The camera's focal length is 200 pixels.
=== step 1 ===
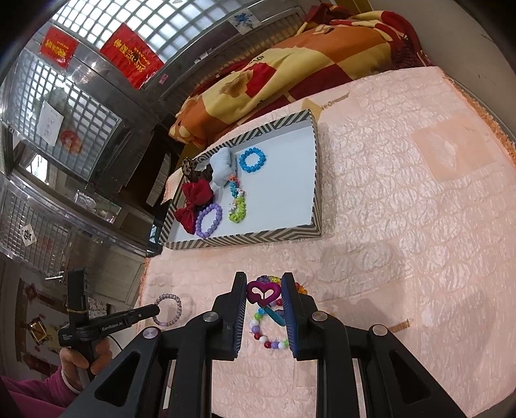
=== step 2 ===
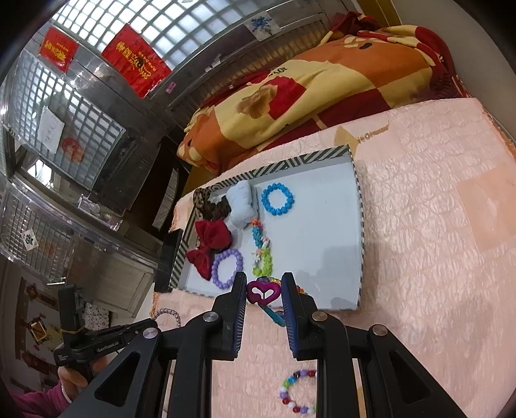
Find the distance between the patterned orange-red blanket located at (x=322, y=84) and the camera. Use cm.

25.7 centimetres

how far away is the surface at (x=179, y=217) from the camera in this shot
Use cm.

49.4 centimetres

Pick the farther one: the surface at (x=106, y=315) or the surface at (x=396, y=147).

The surface at (x=106, y=315)

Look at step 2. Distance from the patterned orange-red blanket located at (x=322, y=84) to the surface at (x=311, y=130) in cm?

9.7 centimetres

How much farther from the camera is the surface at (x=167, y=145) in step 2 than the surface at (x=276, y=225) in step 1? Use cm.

41.3 centimetres

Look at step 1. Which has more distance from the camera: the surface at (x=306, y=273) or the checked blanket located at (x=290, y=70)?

The checked blanket located at (x=290, y=70)

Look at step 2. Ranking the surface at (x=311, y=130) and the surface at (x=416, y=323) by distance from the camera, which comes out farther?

The surface at (x=311, y=130)

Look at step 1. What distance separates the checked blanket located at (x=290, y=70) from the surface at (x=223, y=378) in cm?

53.6 centimetres

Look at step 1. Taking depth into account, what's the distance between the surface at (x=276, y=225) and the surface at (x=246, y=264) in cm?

7.1 centimetres

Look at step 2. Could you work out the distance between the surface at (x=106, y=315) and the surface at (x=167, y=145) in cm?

314.3 centimetres

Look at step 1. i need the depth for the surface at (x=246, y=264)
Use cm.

27.6 centimetres

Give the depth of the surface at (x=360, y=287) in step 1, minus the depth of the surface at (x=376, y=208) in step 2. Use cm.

-4.6 centimetres

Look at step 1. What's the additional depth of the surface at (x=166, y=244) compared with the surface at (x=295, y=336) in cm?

29.6 centimetres

